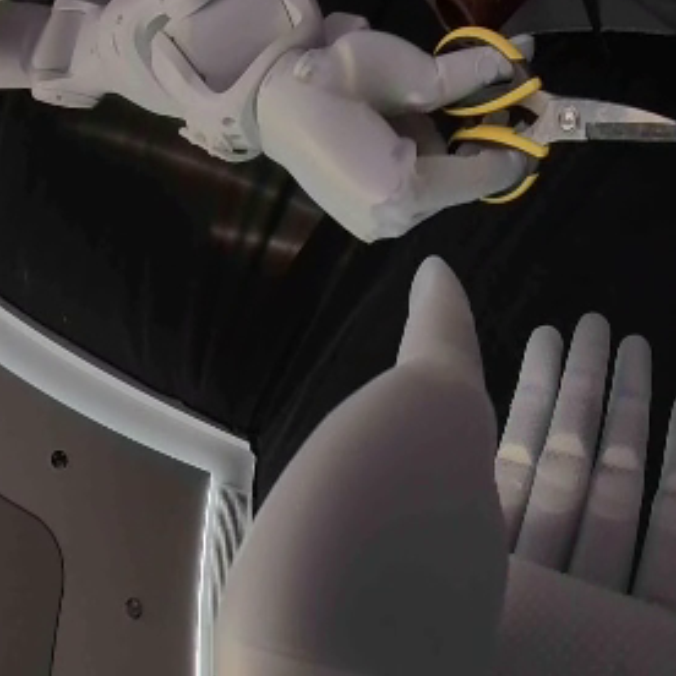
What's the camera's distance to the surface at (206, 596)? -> 111.1 cm or so.
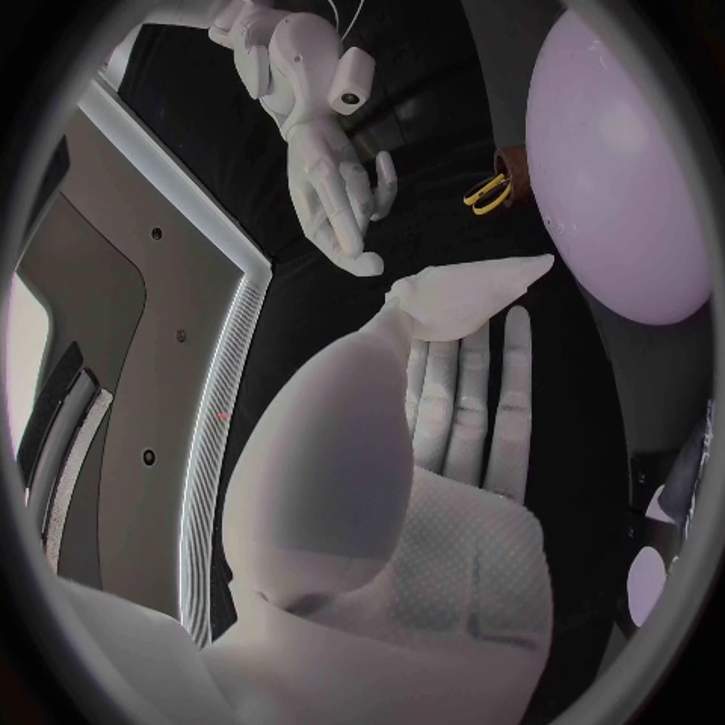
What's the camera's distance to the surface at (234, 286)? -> 123.6 cm or so.
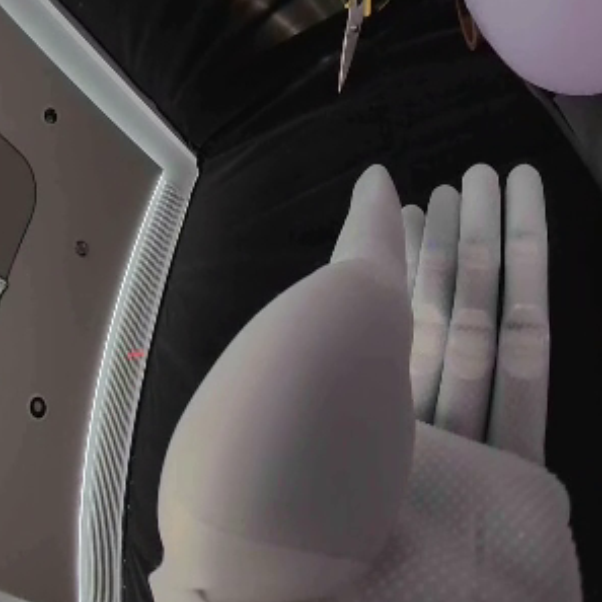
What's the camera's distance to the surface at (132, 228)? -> 126.1 cm or so.
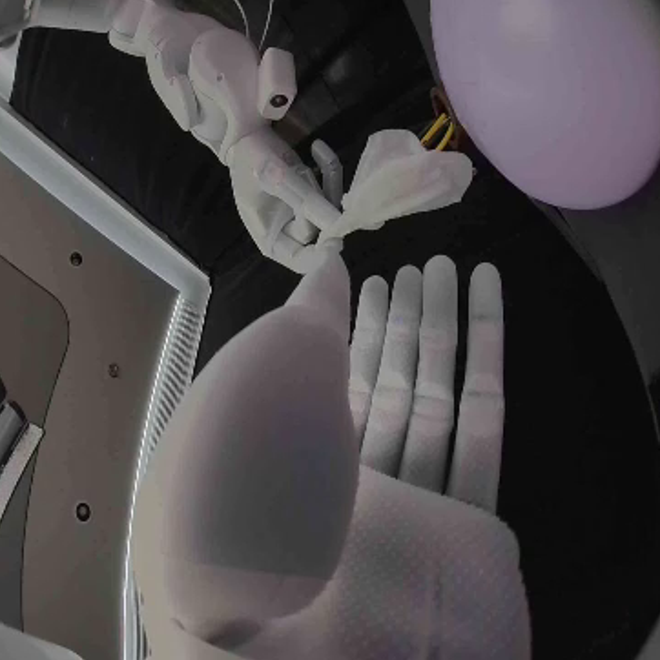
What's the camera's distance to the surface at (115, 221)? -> 106.0 cm or so.
